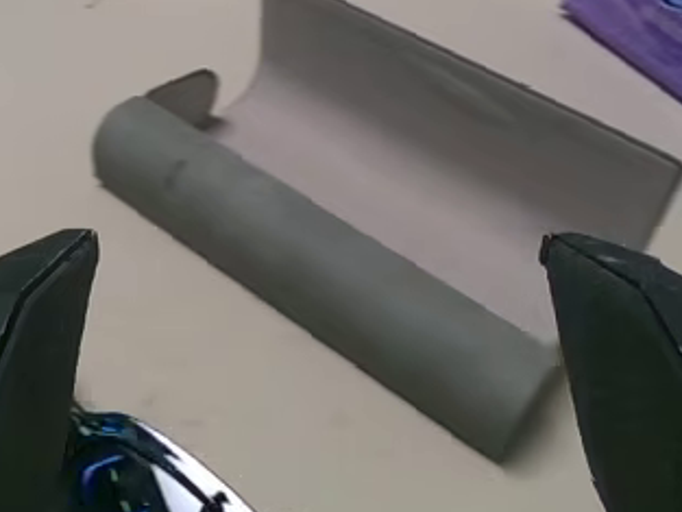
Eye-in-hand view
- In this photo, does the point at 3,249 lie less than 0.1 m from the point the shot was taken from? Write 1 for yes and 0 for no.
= 0
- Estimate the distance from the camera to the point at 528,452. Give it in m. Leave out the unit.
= 0.231
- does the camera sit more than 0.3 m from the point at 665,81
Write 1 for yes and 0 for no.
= 1
